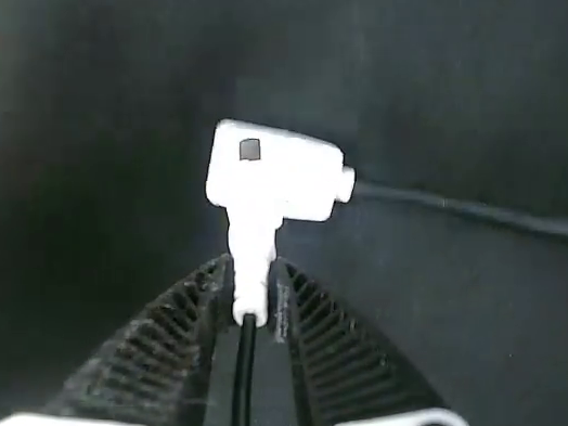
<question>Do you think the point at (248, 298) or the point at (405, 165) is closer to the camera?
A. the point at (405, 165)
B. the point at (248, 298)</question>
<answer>B</answer>
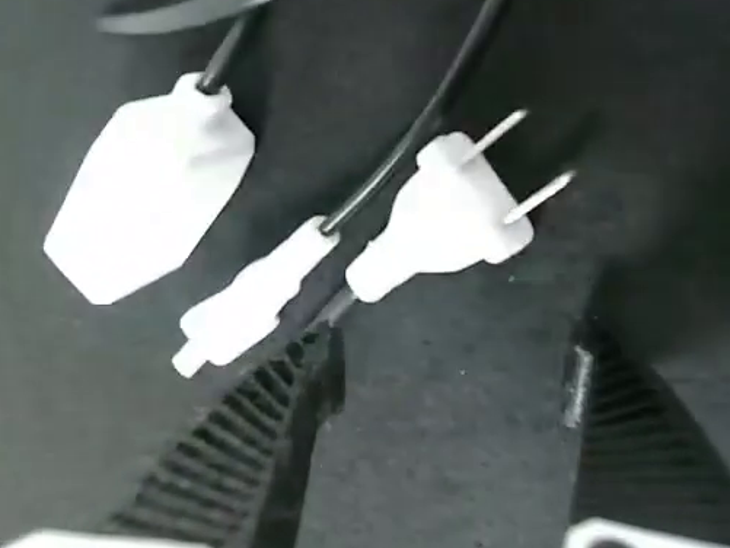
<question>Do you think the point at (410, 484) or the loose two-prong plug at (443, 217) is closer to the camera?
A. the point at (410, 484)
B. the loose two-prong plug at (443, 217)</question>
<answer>B</answer>
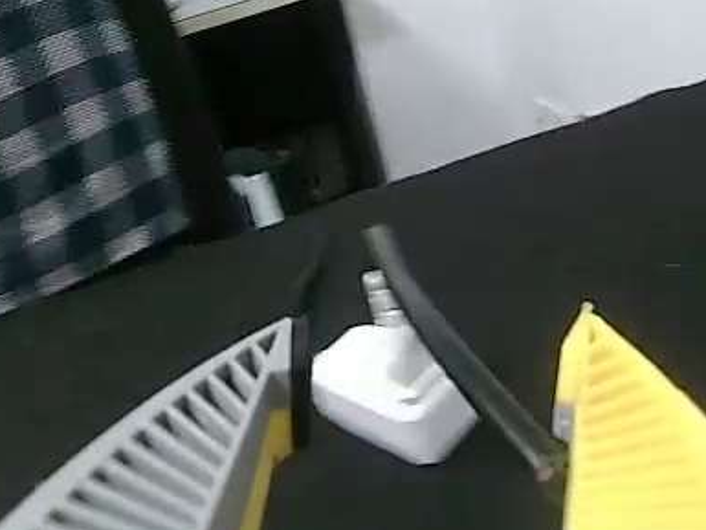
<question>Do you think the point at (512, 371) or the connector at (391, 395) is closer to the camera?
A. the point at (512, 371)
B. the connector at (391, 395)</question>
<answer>B</answer>
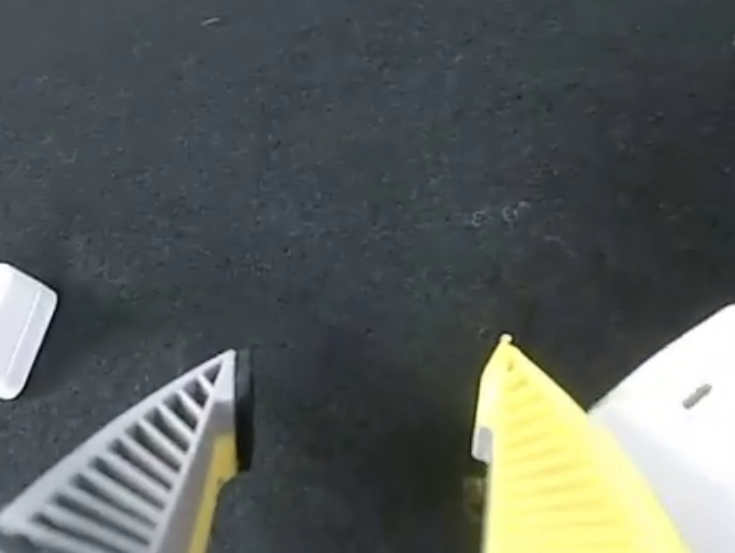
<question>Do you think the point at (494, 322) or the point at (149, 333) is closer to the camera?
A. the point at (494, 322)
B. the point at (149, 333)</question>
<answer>A</answer>
